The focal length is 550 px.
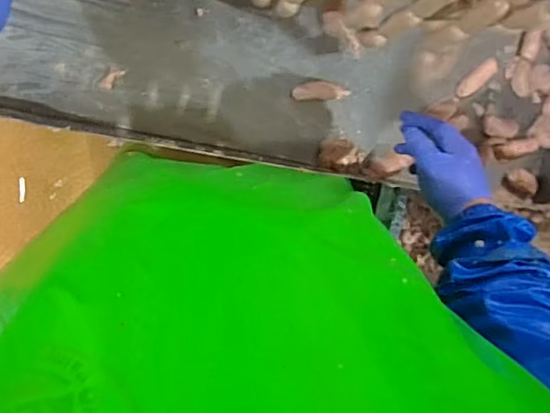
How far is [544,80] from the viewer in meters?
0.81

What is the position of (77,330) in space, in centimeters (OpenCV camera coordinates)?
(-8.5, 5.3, 22.6)

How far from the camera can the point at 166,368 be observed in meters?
0.22

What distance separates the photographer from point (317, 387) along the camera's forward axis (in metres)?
0.22

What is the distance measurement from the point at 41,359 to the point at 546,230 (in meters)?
1.12

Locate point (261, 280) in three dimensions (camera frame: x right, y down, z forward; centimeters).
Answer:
(-0.8, 3.7, 27.0)

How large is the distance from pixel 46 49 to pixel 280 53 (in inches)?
11.57

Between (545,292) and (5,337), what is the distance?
44.3cm

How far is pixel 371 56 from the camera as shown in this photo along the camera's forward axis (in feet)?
2.42

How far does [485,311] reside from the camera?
0.49 meters

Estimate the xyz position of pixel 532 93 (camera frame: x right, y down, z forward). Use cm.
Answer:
(36.1, -16.1, 81.5)

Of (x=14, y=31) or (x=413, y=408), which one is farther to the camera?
(x=14, y=31)

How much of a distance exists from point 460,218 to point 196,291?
0.37 meters

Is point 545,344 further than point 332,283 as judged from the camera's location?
Yes

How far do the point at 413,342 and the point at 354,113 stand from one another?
52.2 cm

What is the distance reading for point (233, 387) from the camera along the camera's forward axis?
0.702 ft

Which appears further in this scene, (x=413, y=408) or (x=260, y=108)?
(x=260, y=108)

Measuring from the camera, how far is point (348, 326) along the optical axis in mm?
255

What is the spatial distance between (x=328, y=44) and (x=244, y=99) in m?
0.13

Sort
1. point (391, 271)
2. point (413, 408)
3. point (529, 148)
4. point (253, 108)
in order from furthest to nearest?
1. point (529, 148)
2. point (253, 108)
3. point (391, 271)
4. point (413, 408)

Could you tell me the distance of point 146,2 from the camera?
2.148 feet

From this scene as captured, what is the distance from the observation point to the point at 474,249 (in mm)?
533

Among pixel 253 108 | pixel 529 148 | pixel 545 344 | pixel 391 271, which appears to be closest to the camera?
pixel 391 271
